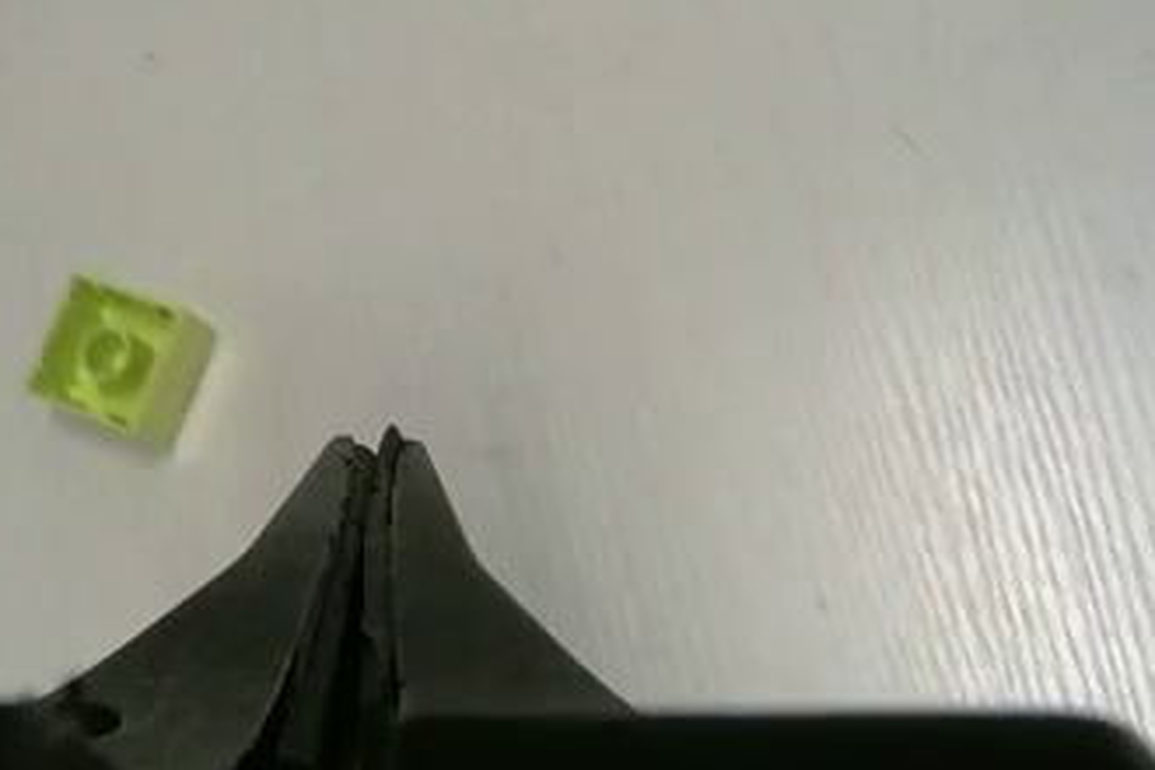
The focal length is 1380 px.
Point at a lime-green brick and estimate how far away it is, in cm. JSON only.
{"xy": [127, 355], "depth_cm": 32.0}
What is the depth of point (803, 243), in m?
0.307
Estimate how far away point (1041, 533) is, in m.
0.279
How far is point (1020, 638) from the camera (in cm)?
27.5
